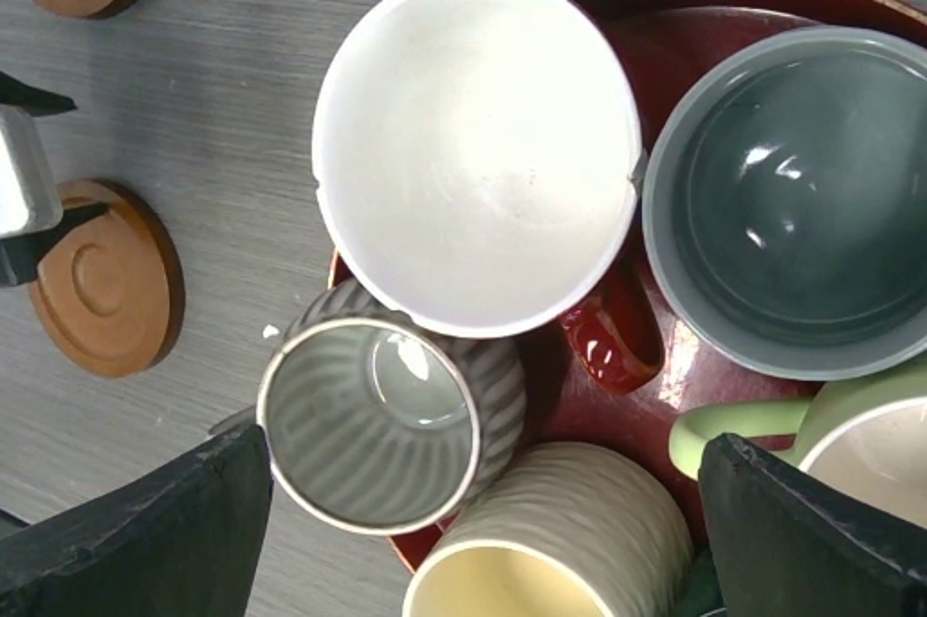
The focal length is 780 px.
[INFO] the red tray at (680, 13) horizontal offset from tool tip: Right: 7 centimeters.
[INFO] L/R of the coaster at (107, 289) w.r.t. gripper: Left.
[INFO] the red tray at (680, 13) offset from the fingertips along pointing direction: 19 centimeters.
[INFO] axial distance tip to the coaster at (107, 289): 22 centimeters.
